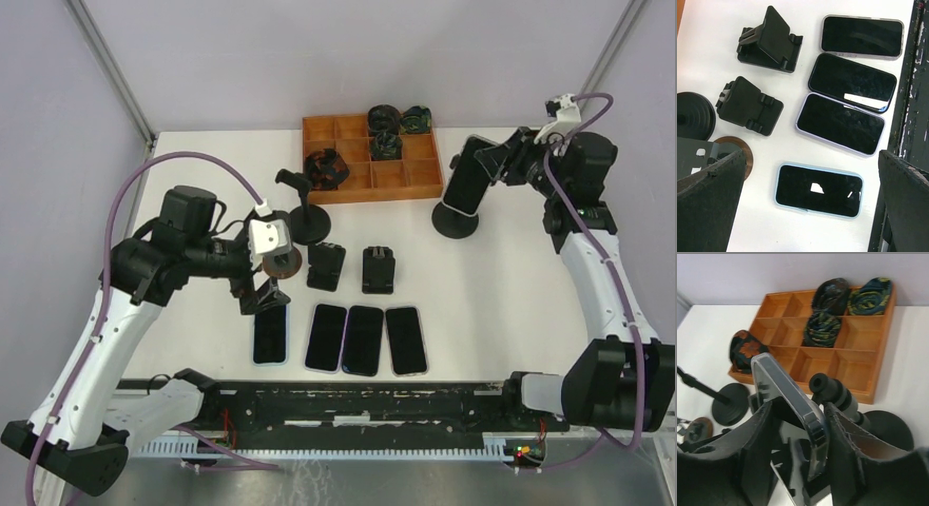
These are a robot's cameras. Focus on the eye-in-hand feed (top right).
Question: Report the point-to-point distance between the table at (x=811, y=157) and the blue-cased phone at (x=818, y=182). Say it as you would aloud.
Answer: five centimetres

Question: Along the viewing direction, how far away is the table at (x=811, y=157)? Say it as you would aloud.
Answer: forty-one centimetres

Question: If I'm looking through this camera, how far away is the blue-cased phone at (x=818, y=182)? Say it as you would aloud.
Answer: thirty-nine centimetres

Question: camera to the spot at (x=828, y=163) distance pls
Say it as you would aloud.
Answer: forty centimetres

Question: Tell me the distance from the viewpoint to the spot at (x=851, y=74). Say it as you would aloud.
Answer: forty-one centimetres

